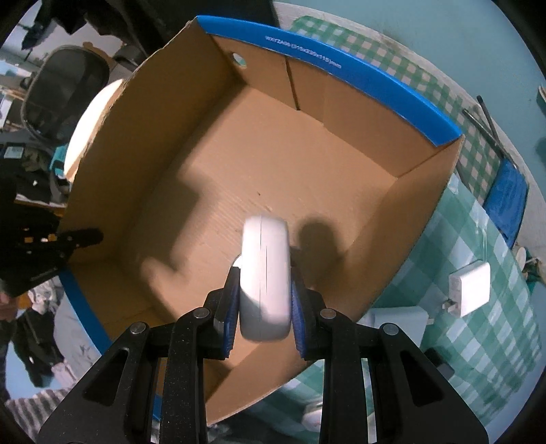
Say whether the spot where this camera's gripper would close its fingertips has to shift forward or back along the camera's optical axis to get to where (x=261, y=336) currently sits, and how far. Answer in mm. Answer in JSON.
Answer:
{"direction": "back", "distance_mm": 34}

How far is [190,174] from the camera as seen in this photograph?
226 mm

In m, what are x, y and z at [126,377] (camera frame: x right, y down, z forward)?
(-0.043, 0.048, 0.041)

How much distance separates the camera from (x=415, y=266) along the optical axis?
16.7cm

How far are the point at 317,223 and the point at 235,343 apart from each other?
15.6 cm

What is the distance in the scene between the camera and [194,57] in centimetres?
14.9

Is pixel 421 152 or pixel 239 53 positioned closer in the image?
pixel 421 152

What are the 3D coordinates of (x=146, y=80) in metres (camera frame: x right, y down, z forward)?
(-0.103, -0.124, 0.132)

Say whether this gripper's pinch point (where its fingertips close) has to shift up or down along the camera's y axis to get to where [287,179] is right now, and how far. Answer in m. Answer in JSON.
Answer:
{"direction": "up", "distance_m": 0.077}

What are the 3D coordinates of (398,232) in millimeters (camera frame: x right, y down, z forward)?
(74, 6, 99)

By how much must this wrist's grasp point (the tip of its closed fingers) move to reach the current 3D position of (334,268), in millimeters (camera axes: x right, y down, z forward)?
(61, 5, 46)

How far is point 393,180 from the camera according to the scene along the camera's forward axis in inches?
6.84

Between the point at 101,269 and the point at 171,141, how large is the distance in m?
0.19

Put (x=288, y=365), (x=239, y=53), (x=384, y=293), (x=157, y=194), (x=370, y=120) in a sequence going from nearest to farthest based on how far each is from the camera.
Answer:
1. (x=288, y=365)
2. (x=370, y=120)
3. (x=239, y=53)
4. (x=384, y=293)
5. (x=157, y=194)

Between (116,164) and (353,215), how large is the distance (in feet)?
0.77

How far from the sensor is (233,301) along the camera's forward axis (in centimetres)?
8.9

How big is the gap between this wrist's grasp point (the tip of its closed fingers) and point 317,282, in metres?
0.08

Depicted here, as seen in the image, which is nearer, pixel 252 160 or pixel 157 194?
pixel 252 160

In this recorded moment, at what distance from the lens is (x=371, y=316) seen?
165 millimetres

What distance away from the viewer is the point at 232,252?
0.21 metres

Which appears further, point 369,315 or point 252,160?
point 252,160

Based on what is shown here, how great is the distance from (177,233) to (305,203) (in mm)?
144

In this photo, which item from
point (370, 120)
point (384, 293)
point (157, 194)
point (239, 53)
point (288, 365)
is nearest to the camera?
point (288, 365)

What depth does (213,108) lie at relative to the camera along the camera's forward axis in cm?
22.3

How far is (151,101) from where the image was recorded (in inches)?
6.05

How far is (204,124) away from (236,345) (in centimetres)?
25.7
